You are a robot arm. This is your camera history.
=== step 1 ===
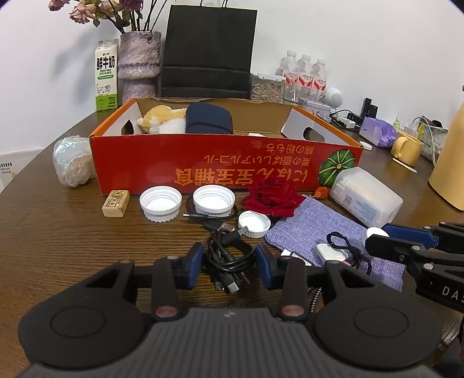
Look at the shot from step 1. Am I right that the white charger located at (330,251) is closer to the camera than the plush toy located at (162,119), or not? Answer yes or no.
Yes.
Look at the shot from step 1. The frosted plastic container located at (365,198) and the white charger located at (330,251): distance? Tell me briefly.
About 9.5 cm.
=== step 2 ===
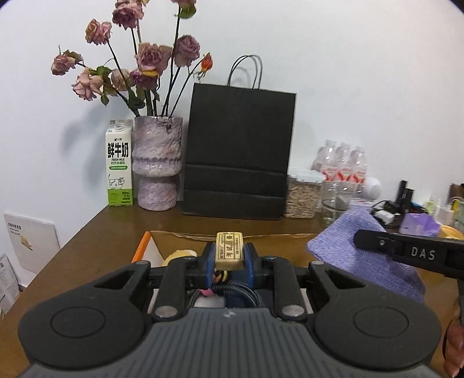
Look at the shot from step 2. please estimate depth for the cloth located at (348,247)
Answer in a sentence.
It's roughly 19.1 cm from the lens.
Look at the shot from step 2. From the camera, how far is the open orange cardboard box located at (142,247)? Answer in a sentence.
The open orange cardboard box located at (142,247) sits about 26.2 cm away.
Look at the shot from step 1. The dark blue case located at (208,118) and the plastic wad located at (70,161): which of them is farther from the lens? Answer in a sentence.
The dark blue case sits farther back.
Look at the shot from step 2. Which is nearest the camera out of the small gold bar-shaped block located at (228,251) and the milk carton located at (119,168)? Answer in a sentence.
That would be the small gold bar-shaped block.
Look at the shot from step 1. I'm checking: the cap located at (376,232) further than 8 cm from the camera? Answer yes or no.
Yes.
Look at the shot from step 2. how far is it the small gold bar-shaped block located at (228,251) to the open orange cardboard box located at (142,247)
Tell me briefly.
Looks like 17.2 cm.
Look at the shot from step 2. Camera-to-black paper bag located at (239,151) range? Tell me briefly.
Maybe 51.6 cm.
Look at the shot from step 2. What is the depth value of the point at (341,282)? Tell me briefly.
Around 7.8 cm.
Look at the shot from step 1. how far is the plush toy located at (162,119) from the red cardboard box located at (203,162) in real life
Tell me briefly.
Approximately 16.1 cm.
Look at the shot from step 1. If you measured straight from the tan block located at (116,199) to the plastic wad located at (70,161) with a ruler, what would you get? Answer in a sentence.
The distance is about 8.0 cm.
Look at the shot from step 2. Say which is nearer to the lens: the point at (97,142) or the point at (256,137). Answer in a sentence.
The closer one is the point at (256,137).
